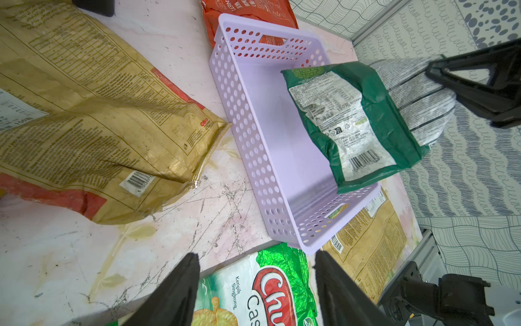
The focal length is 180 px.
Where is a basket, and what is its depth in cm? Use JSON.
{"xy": [304, 211], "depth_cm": 35.3}
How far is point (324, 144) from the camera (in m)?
0.26
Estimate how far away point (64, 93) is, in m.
0.20
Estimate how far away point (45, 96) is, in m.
0.18
